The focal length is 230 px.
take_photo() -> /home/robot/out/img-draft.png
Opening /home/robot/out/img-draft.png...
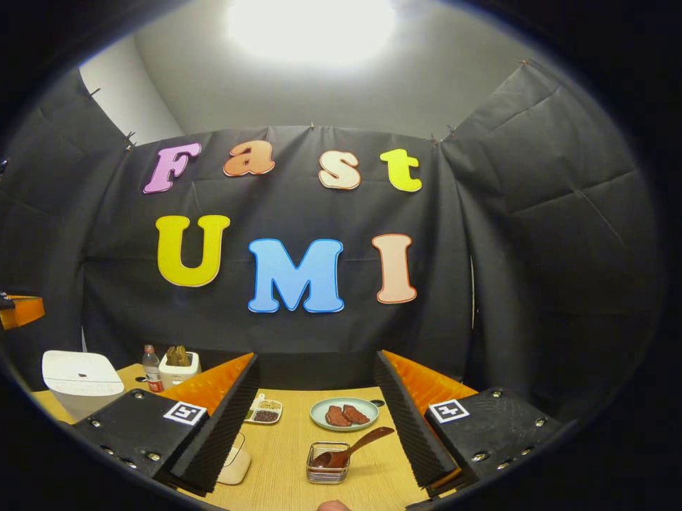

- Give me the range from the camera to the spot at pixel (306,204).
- 35.7 inches or so.
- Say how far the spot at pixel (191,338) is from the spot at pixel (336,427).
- Somewhere around 25.3 inches.
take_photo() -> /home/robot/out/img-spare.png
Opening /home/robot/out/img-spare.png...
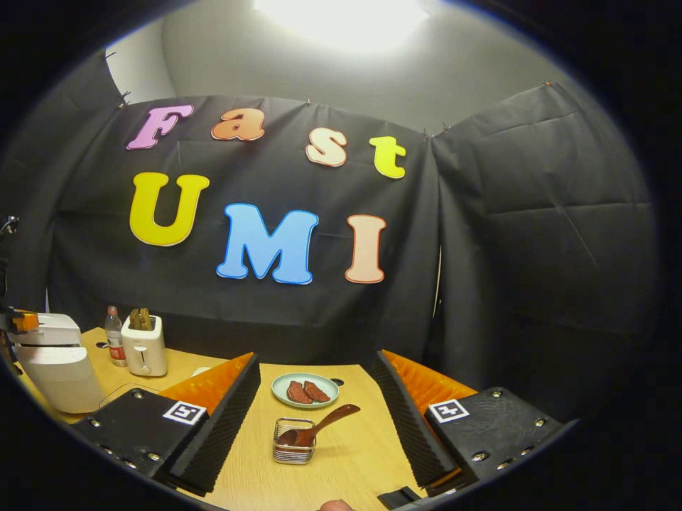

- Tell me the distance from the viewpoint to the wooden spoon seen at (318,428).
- Its depth is about 11.2 inches.
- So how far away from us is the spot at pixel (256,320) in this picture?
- It's 29.5 inches away.
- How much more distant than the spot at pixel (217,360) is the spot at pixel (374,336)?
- Around 8.9 inches, I think.
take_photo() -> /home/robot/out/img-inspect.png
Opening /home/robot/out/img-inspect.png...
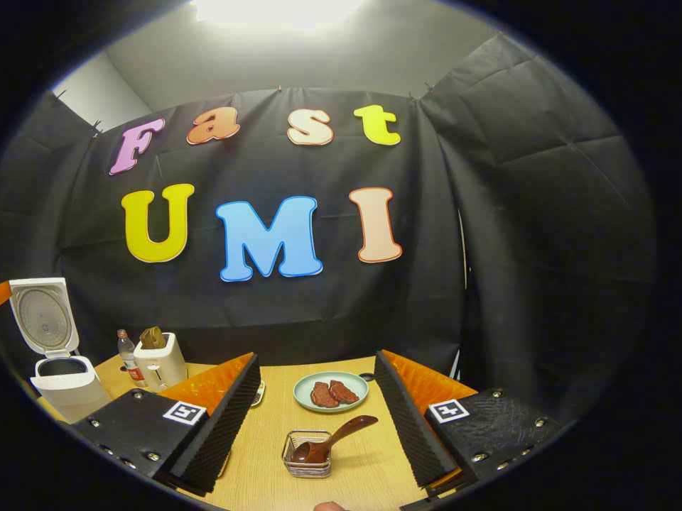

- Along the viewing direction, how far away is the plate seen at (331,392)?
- 19.3 inches.
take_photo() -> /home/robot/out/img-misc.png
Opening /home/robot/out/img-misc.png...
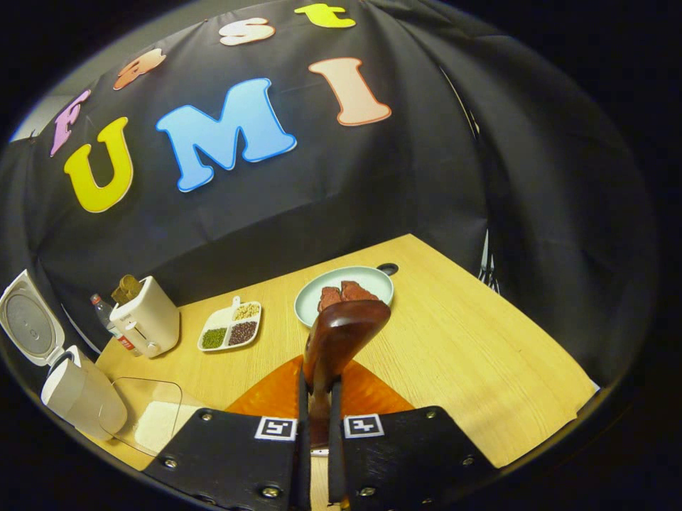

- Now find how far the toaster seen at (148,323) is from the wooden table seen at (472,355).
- Estimated: 24.8 inches.
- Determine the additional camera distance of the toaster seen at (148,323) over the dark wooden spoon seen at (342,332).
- 11.3 inches more distance.
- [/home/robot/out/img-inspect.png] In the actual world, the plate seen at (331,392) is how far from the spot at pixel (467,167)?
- 40.0 inches
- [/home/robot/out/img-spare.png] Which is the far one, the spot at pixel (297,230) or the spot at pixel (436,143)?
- The spot at pixel (436,143) is further.
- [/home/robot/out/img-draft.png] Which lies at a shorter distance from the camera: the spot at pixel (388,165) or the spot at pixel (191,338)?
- It's the spot at pixel (191,338).
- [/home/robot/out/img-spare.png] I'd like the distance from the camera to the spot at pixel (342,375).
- The spot at pixel (342,375) sits about 27.5 inches away.
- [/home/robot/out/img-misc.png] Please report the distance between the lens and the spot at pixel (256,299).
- Roughly 21.9 inches.
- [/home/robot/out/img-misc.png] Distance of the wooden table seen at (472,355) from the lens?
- Depth: 9.8 inches.
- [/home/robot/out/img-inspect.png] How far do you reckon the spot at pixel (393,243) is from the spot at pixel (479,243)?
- About 13.0 inches apart.
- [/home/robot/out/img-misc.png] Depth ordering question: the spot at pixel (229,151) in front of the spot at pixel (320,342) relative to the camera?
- Nope.
